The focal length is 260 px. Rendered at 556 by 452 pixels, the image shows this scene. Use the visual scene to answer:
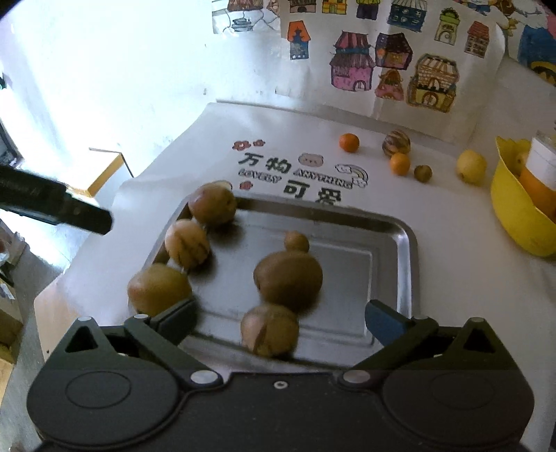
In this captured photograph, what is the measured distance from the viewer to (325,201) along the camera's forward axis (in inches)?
13.57

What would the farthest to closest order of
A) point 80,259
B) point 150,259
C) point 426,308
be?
point 80,259, point 150,259, point 426,308

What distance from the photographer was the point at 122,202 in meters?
0.361

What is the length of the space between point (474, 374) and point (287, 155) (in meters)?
0.400

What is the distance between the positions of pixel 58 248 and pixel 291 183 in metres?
1.559

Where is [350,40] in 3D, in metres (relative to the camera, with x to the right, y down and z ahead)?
(0.113, -0.324, 0.321)

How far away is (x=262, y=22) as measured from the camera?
0.349 metres

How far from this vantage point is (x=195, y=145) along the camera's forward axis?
0.440 meters

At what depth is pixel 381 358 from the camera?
0.063 m

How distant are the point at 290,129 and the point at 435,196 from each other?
0.280 meters

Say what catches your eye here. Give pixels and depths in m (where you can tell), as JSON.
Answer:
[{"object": "metal tray", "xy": [405, 243], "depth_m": 0.287}, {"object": "round striped fruit", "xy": [269, 329], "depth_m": 0.202}, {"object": "yellow bowl", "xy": [511, 216]}]

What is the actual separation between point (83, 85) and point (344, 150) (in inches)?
38.08

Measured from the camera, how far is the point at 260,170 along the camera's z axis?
15.20 inches

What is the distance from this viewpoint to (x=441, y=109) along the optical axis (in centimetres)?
34.0

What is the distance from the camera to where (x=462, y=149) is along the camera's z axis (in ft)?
1.243

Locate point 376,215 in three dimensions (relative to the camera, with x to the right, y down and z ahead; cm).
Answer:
(11.9, -3.0, 30.9)

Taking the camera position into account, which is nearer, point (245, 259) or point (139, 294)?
point (139, 294)

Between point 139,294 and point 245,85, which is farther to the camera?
point 245,85
